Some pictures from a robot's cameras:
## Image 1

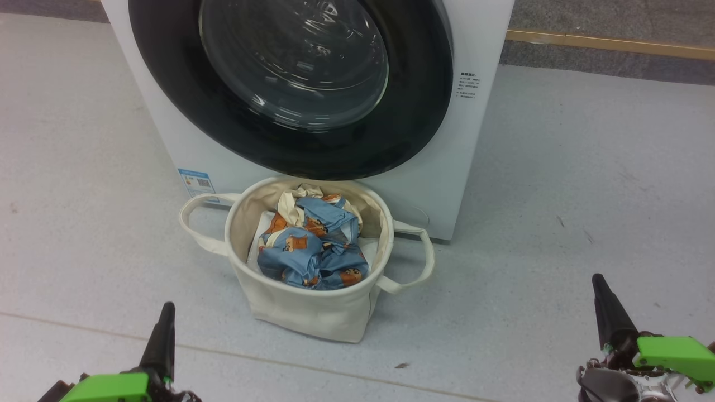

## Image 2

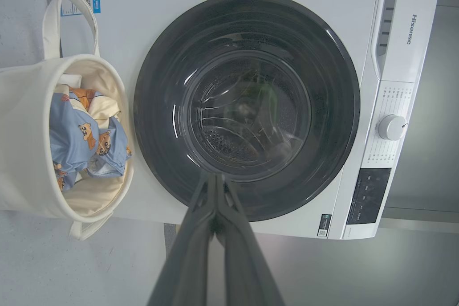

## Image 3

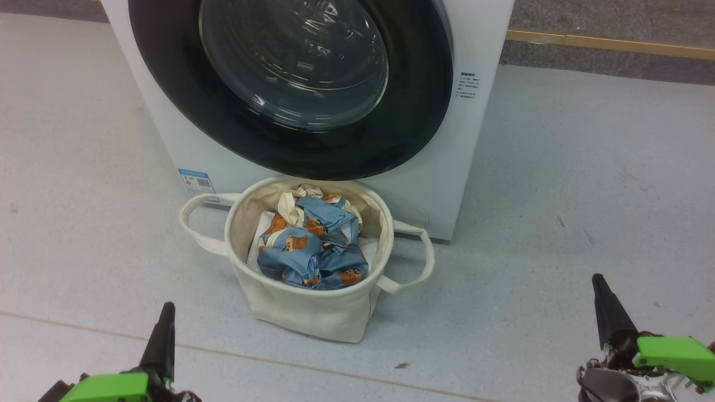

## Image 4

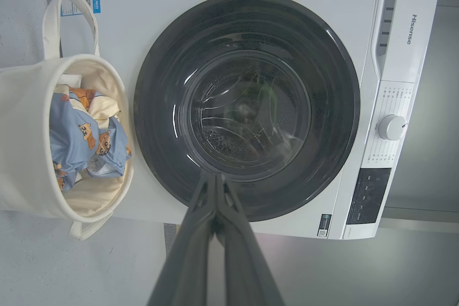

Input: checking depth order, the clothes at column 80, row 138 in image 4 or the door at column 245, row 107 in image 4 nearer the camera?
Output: It's the clothes.
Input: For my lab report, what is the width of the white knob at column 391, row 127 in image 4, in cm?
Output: 5.2 cm
